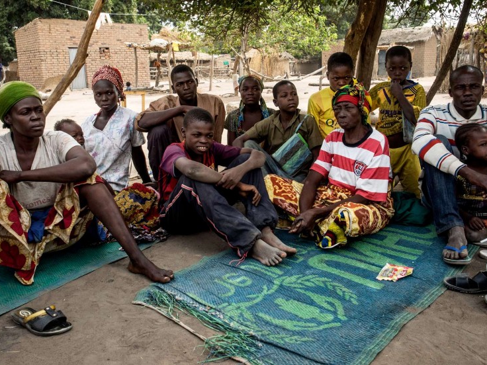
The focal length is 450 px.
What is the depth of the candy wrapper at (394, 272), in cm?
273.8
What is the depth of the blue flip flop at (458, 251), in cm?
283.4
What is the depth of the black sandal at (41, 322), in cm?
222.9
